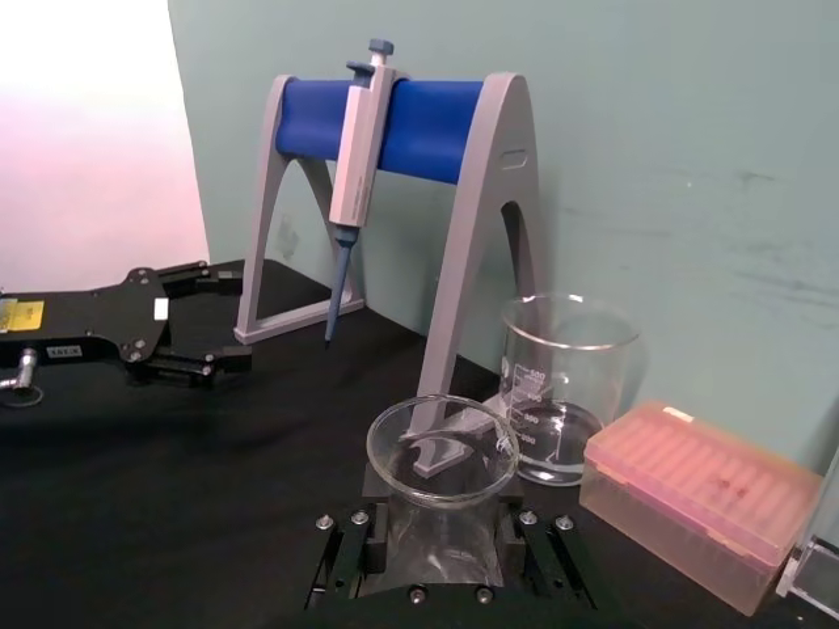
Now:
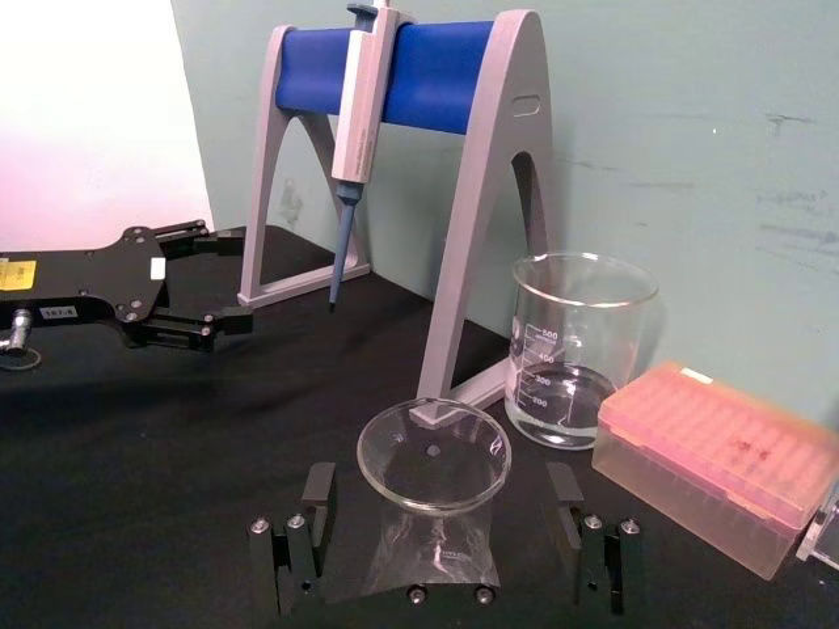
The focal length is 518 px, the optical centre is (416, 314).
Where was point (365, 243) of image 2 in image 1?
[359, 279]
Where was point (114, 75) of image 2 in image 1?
[117, 113]
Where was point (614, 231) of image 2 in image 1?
[598, 274]
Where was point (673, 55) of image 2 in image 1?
[649, 114]
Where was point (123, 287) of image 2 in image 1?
[128, 327]
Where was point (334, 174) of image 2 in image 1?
[332, 218]
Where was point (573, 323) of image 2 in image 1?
[561, 359]
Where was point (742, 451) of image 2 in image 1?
[721, 489]
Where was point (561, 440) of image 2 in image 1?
[550, 477]
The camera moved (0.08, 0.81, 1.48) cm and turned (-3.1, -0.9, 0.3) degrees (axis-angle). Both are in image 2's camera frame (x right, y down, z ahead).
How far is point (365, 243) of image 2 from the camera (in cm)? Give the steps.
Same point in image 1: (359, 279)
Lens distortion: small
With the camera's turn undone = (359, 279) rotated by (3.1, 0.9, -0.3) degrees = (367, 251)
Parallax in y = 251 − 243 = 8 px, too small to triangulate
Estimated depth ≈ 64.5 cm
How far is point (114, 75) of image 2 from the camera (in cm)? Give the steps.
Same point in image 1: (117, 113)
Lens distortion: small
With the camera's turn undone = (117, 113) rotated by (3.1, 0.9, -0.3) degrees = (120, 84)
Parallax in y = 84 − 75 = 9 px, too small to triangulate
Estimated depth ≈ 86.3 cm
